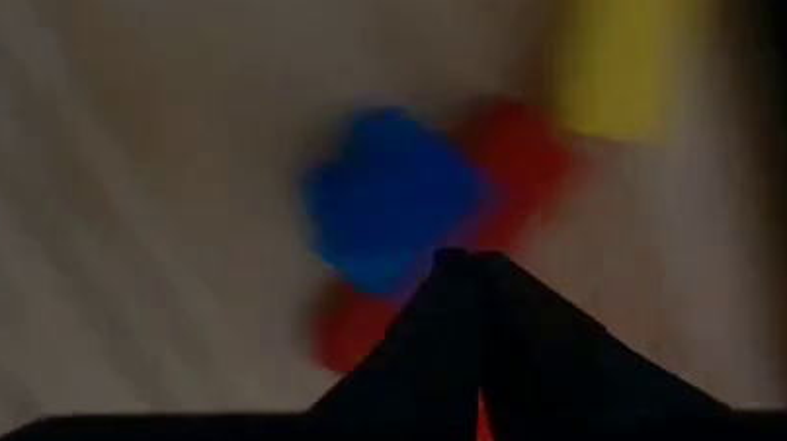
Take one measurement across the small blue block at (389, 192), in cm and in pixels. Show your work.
Actual span: about 3.7 cm
Endpoints: (328, 261), (440, 136)
Apparent span = sqrt((440 - 328)^2 + (261 - 136)^2) = 168 px
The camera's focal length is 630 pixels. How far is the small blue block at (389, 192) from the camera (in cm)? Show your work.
Distance from the camera = focal length * actual span / apparent span = 630 * 3.7 / 168 = 13.9 cm
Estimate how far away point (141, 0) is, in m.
0.129
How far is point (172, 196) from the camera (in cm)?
14.1
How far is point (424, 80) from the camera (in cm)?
14.9
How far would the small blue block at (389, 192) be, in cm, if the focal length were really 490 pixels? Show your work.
Distance from the camera = focal length * actual span / apparent span = 490 * 3.7 / 168 = 10.8 cm
